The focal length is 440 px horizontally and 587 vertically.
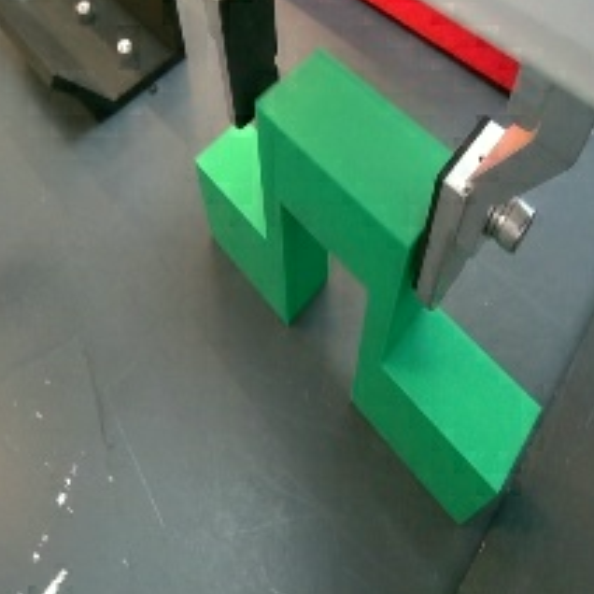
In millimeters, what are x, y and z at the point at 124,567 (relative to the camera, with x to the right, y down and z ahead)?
(-68, 81, 179)

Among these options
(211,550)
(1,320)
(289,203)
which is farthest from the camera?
(1,320)

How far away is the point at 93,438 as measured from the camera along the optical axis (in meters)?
0.199

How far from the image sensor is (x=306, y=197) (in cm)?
14.5

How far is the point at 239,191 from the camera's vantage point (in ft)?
0.635

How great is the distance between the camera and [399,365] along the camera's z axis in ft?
0.518

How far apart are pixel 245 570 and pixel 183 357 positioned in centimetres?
7.8

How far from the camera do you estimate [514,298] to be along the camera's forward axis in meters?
0.220

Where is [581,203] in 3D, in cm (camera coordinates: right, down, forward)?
(16.4, -4.1, 24.3)

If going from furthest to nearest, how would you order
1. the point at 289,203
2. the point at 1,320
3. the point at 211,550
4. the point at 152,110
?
the point at 152,110 > the point at 1,320 > the point at 211,550 > the point at 289,203

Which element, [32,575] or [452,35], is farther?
[452,35]

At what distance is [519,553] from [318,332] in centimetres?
10.8

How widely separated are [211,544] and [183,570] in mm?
12

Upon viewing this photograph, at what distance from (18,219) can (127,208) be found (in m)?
0.061

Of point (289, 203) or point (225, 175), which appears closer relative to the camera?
point (289, 203)

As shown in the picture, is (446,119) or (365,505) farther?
(446,119)

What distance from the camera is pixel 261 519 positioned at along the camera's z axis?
0.184 meters

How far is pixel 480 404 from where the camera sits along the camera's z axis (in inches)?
5.97

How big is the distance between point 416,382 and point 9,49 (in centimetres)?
32.9

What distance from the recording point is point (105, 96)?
0.884 ft

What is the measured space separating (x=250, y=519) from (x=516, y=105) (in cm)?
15.3

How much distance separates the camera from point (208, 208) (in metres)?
0.220

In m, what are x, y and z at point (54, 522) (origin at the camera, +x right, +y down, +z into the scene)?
(-0.100, 0.070, 0.186)
